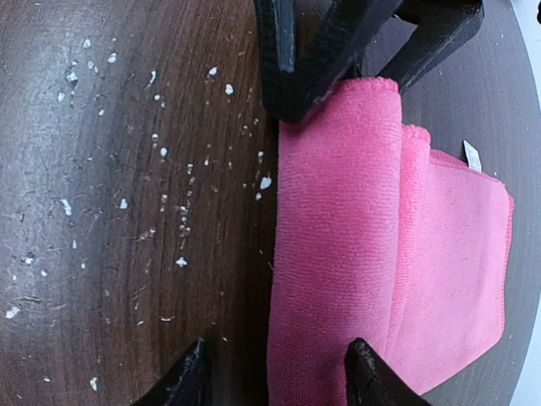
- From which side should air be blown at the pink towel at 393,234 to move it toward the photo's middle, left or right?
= right
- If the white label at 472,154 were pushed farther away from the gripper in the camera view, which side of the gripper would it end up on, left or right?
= right
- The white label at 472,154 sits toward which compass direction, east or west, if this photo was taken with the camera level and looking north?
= east
